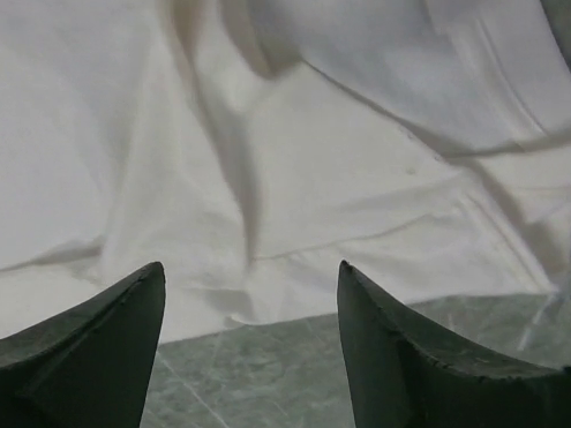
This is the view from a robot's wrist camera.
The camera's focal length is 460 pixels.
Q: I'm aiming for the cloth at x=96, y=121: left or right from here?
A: left
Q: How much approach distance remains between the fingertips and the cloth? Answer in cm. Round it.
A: 10
